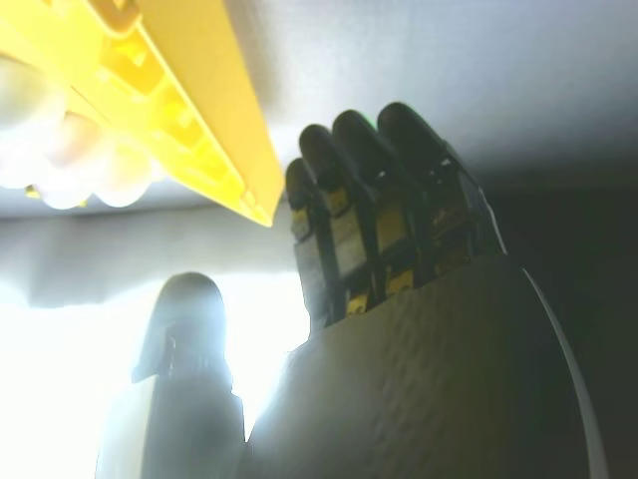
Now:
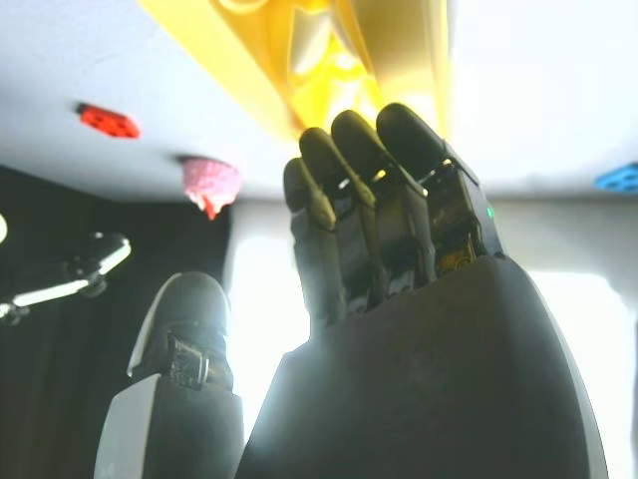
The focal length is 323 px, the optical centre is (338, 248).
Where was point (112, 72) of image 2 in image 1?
out of view
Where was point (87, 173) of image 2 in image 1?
out of view
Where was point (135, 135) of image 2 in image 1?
out of view
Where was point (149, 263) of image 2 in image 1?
out of view
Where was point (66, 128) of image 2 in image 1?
out of view
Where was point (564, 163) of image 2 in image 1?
[284, 156]
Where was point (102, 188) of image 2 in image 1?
out of view
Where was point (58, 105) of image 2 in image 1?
out of view
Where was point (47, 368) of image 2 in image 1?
out of view
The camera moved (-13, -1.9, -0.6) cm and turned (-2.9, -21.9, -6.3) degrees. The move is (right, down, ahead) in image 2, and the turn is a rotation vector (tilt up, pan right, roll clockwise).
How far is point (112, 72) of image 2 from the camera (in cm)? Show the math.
Match in image 1: out of view, so can't triangulate
Depth ≈ 23.1 cm
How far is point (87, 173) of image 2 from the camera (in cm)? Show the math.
Match in image 1: out of view, so can't triangulate
Depth ≈ 47.7 cm
